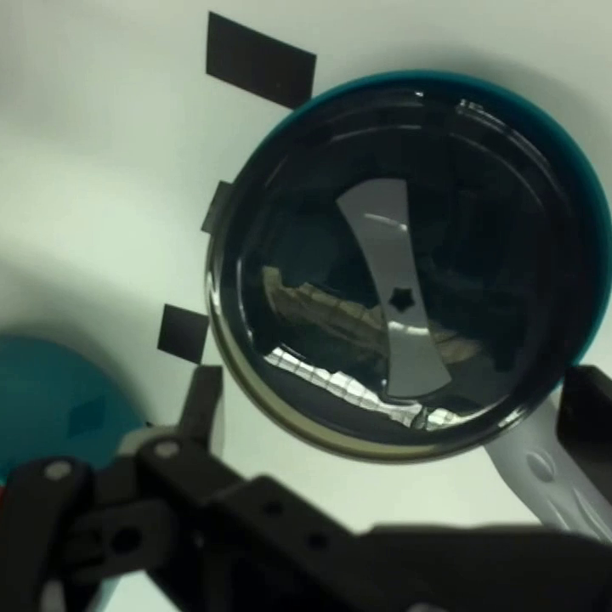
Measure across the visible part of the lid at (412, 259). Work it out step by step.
Actual size ≈ 11.6 cm
Edges: (282, 424), (533, 107)
Apparent size = √((533 - 282)² + (424 - 107)²) = 404 px
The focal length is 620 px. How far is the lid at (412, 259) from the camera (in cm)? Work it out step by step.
Depth = focal length · actual size / apparent size = 620 · 11.6 / 404 = 17.8 cm
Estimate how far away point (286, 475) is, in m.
0.245
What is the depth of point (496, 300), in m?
0.179
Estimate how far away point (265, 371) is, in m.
0.196
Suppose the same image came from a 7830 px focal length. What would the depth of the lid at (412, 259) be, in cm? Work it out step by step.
Depth = focal length · actual size / apparent size = 7830 · 11.6 / 404 = 224.8 cm
